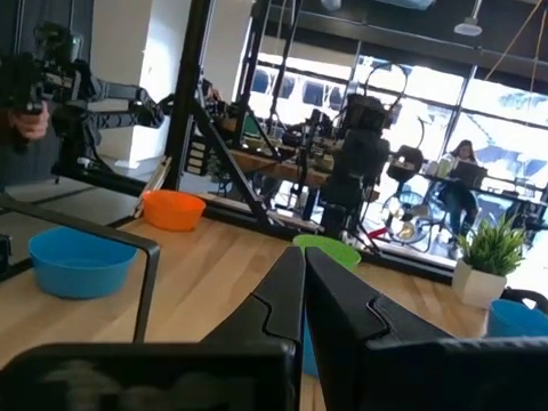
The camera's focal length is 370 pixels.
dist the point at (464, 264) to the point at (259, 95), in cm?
321.6cm
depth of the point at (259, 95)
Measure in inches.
142.5in
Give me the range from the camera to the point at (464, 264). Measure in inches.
26.3in
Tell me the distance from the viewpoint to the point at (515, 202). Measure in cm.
367.3cm
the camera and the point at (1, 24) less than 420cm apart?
Yep
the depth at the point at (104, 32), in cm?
353.5cm
